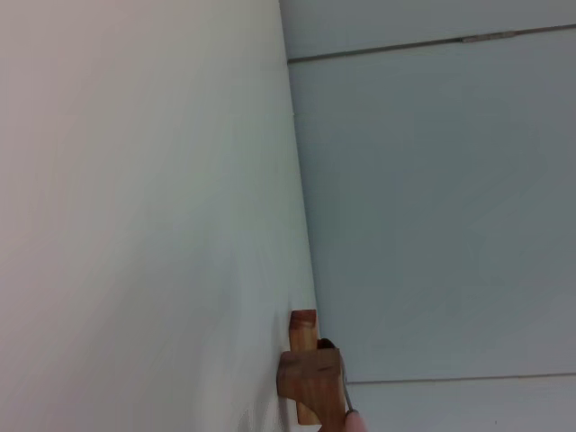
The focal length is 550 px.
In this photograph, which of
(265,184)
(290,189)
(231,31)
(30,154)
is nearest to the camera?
(30,154)

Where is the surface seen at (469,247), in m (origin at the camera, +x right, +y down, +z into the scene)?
(0.194, 0.030, 0.572)

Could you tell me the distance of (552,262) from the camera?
57.1 centimetres

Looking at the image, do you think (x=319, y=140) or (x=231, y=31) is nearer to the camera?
(x=231, y=31)

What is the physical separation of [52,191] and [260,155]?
20.7 centimetres

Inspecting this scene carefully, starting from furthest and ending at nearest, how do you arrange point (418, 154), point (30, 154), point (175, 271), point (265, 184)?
1. point (418, 154)
2. point (265, 184)
3. point (175, 271)
4. point (30, 154)

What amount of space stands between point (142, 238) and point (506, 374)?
2.053 ft

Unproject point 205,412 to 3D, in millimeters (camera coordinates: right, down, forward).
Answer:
(-19, 48, 137)

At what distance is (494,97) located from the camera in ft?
1.672

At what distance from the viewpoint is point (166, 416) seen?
11.1 cm

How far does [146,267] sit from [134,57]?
42 millimetres

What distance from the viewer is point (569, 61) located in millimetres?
494

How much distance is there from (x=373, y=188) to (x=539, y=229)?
6.76 inches

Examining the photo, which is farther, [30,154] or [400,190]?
[400,190]

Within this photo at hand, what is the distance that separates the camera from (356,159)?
0.545m

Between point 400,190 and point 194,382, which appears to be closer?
point 194,382

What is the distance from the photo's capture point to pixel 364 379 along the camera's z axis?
0.656 metres

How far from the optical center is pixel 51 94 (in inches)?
3.05

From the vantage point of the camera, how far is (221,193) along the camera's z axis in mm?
178

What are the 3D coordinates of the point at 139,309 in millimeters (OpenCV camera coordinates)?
(-26, 17, 101)

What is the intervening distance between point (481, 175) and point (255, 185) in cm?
35.6

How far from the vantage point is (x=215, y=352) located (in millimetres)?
152

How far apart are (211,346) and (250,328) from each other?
0.059 meters
